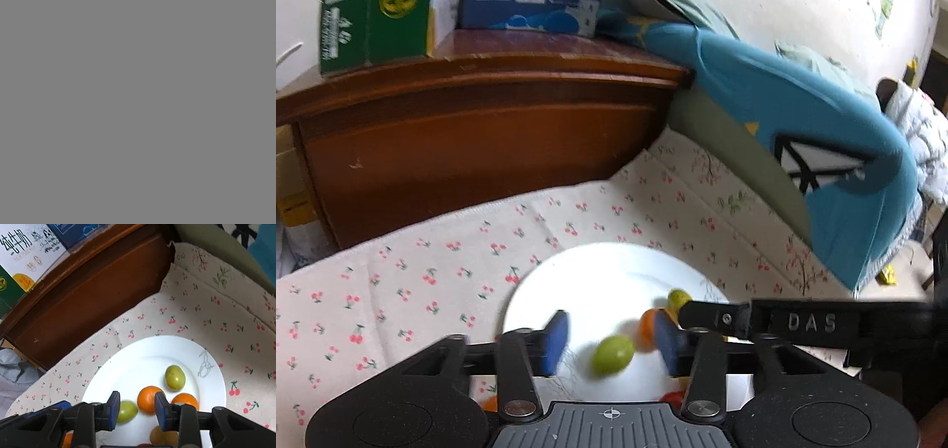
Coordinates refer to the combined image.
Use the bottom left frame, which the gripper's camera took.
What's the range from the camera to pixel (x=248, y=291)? 0.167 metres
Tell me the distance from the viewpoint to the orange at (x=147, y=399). 0.199 metres
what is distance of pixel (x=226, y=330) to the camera 0.226 metres
